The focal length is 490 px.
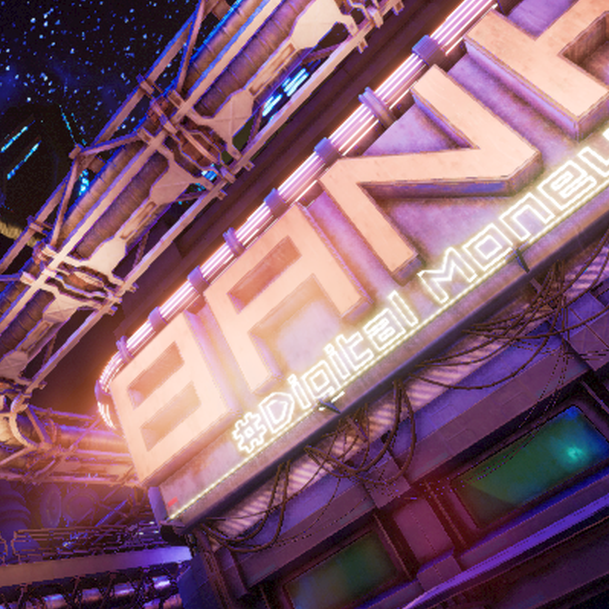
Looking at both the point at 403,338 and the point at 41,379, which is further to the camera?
the point at 41,379

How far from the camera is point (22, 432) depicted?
1820 centimetres

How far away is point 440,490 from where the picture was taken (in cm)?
1034

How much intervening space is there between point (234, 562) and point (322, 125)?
13.5 meters

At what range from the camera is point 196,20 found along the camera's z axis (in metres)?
12.1

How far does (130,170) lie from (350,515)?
9.69 metres

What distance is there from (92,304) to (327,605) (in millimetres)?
10643

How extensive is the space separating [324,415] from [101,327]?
75.3 meters

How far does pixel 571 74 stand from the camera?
9.66 metres

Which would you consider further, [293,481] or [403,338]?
[293,481]

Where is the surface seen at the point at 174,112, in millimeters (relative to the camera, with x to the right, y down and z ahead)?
(-3006, -4314, 11843)

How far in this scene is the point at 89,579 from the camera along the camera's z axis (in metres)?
16.5

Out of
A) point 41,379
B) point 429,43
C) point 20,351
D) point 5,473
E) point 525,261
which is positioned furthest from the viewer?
point 5,473

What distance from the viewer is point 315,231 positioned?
38.0 ft

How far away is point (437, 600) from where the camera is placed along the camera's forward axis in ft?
17.9

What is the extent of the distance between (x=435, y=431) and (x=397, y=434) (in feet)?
2.79

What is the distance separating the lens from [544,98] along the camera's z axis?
9.84m

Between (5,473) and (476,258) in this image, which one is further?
(5,473)

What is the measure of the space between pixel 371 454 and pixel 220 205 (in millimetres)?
12019

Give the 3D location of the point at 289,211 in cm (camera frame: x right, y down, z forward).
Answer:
(-39, -215, 1217)

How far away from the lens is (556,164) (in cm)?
990

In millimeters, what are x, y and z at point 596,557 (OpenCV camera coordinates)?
(5070, 4424, 8194)

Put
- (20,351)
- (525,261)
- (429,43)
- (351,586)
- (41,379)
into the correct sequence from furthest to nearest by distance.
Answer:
(41,379) → (20,351) → (429,43) → (351,586) → (525,261)
